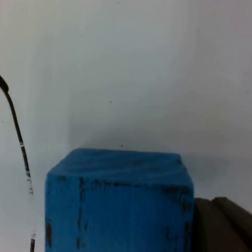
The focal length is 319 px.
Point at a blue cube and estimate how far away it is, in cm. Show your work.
Pixel: (118, 201)
Endpoints: (45, 200), (193, 200)
Size in the image = 193 − 45 = 148 px
True size ≈ 4.8 cm
Distance = focal length × true size ÷ size in the image = 319 × 4.8 ÷ 148 = 10.3 cm
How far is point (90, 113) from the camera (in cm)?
15.3
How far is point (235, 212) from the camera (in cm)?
10.4
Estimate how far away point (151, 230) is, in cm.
10.2
